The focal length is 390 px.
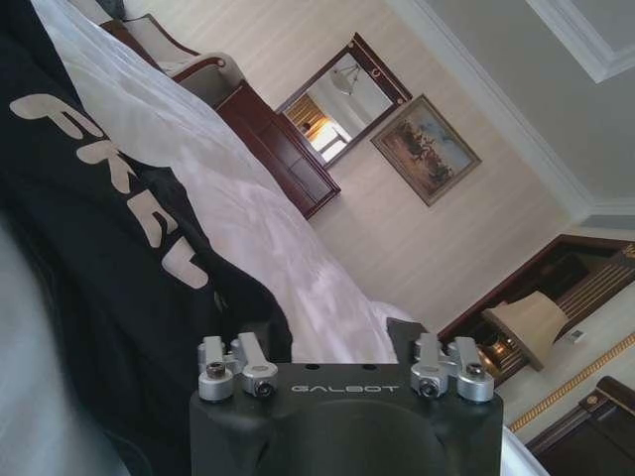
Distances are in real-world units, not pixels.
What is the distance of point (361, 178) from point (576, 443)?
7.956ft

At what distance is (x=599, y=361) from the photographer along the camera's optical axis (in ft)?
6.369

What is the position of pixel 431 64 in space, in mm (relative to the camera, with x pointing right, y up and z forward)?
(1027, 1535, 3372)

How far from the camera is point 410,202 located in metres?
3.477

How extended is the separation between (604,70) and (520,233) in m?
1.463

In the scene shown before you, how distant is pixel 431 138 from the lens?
341.4 cm

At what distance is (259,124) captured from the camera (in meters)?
3.031

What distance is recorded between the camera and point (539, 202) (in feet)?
11.201

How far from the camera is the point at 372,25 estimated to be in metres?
3.375

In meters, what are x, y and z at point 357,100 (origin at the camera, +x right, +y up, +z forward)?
(0.388, 1.225, 3.393)

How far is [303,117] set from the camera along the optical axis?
3.439 meters

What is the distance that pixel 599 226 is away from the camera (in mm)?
3054

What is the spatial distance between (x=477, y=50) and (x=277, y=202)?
114.90 inches

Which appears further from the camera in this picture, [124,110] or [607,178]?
[607,178]

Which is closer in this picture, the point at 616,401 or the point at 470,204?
the point at 616,401

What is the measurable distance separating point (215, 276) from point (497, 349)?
7.817 ft

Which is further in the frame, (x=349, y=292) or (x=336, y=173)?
(x=336, y=173)

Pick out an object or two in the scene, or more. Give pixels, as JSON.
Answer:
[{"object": "black shirt", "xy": [110, 249]}]
